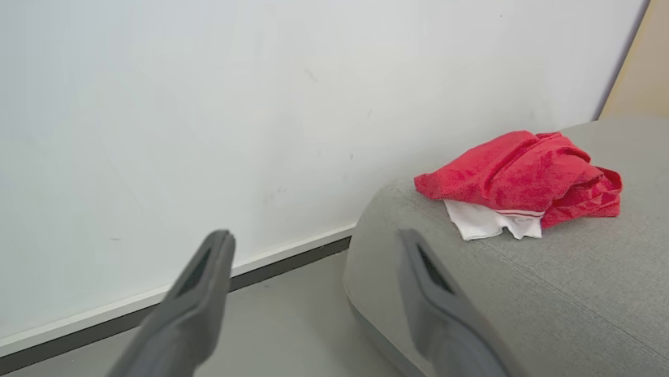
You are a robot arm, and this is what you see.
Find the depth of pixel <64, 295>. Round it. 58 cm
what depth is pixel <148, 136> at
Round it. 57 cm
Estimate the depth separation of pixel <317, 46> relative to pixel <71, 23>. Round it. 23 cm
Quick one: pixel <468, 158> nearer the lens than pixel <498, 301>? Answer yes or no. no
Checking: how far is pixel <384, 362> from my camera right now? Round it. 71 cm
